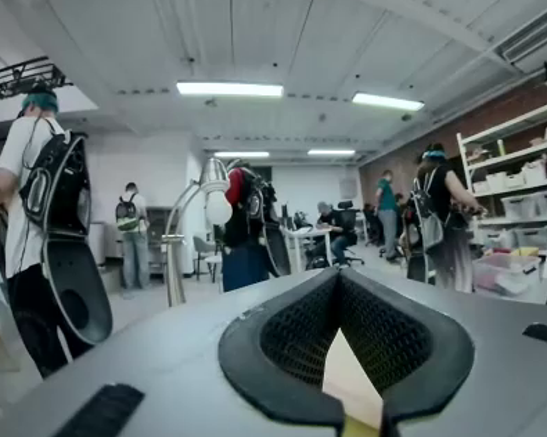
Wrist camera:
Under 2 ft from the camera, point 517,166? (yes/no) No
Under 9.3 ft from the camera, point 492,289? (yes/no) Yes
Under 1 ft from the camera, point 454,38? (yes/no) No
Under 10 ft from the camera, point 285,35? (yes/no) Yes
